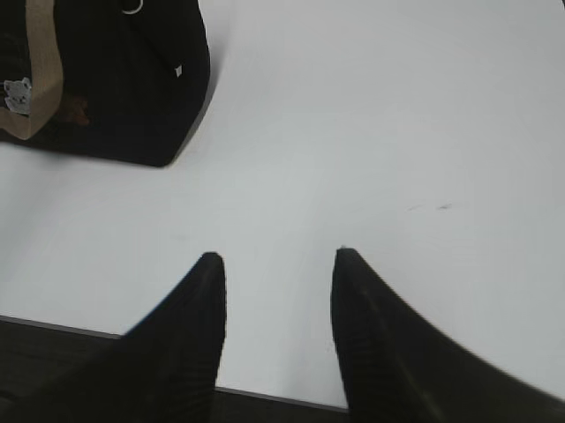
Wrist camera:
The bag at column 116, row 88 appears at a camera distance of 350mm.
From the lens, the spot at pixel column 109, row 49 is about 325mm away.
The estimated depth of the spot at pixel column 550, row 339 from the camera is 296mm.
